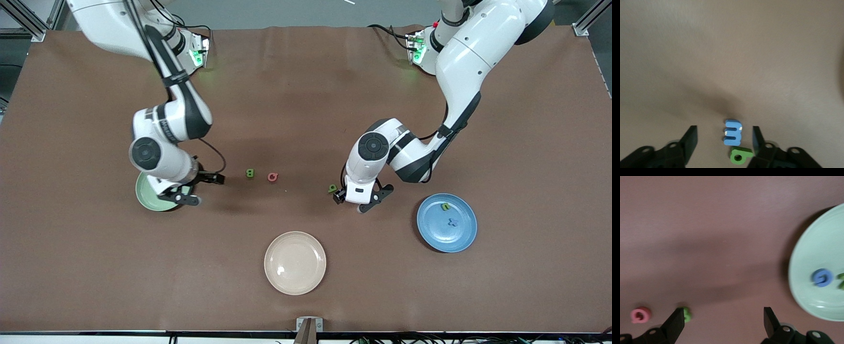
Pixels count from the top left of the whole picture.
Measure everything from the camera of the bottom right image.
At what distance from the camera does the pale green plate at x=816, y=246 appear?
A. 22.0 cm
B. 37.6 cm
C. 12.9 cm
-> A
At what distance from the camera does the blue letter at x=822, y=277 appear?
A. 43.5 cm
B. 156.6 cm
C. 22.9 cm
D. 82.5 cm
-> C
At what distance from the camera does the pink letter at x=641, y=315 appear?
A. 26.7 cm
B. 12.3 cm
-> A
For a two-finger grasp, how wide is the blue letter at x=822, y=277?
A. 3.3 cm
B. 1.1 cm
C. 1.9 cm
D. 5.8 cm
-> A
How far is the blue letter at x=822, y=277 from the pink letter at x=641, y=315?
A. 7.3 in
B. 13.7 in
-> B
